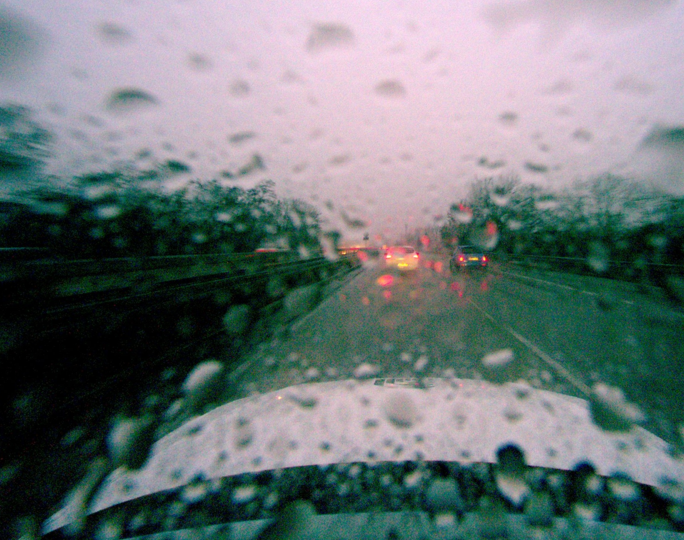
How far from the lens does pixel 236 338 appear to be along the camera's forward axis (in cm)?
662

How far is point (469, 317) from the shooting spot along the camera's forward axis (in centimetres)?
719

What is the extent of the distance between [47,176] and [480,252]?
24.2m

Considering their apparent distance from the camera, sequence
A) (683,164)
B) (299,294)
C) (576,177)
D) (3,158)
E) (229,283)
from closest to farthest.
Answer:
(229,283), (299,294), (683,164), (3,158), (576,177)

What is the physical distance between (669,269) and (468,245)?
8.13 m

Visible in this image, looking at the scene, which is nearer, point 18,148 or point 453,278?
point 453,278

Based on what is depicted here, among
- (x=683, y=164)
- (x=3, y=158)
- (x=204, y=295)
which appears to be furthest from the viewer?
(x=3, y=158)

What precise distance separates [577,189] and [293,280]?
864 inches

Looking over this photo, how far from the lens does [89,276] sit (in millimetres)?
5102

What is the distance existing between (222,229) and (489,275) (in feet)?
121

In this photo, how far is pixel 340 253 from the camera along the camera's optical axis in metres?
27.1

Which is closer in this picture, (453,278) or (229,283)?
(229,283)

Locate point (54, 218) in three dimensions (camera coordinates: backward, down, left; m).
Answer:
(-24.70, -3.17, 16.92)

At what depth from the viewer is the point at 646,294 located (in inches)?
369

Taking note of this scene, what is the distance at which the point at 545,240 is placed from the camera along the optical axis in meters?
37.2

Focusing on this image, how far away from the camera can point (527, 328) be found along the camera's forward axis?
618 centimetres

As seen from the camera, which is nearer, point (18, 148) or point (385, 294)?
point (385, 294)

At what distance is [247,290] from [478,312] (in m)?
7.57

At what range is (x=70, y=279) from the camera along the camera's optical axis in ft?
16.3

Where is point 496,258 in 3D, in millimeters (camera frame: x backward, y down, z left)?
(-16938, -542, -7666)

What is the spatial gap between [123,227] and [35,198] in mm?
7310

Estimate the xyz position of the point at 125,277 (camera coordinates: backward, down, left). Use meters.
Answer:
(-6.12, 0.08, 3.20)

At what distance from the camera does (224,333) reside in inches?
267
